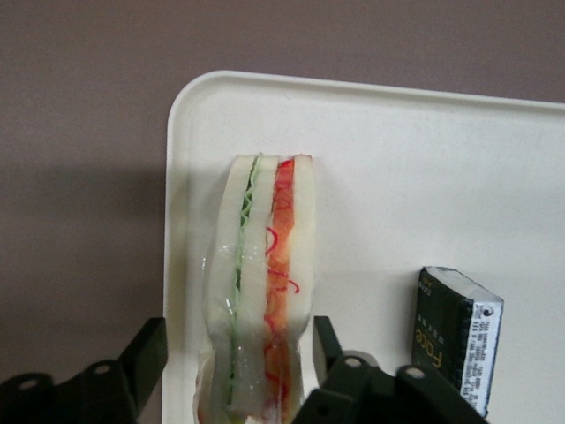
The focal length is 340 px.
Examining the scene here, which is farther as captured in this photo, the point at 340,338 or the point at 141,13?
the point at 340,338

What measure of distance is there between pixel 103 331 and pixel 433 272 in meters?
0.227

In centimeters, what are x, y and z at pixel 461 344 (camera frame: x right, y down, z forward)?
(9.4, 6.8, 18.1)

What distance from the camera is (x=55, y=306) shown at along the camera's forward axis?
23.2cm

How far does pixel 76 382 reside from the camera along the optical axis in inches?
4.04

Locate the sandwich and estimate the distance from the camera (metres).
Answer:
(260,292), 0.149 metres

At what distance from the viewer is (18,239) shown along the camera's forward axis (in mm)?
223

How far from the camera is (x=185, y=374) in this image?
241 millimetres

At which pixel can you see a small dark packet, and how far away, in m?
[455, 336], 0.185 m

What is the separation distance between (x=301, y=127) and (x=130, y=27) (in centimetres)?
11.9

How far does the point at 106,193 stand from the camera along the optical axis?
0.724ft

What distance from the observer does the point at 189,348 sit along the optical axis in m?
0.237

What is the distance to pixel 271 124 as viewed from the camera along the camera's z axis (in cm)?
21.6

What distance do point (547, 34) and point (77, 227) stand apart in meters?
0.324

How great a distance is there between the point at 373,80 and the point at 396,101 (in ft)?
0.064

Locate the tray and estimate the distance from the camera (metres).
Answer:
[389, 177], 0.224 metres

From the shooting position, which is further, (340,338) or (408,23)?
(340,338)

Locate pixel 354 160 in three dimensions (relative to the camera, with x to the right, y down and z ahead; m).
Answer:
(0.045, -0.036, 0.221)

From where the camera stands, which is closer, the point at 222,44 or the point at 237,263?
the point at 237,263

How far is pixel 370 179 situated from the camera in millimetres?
224
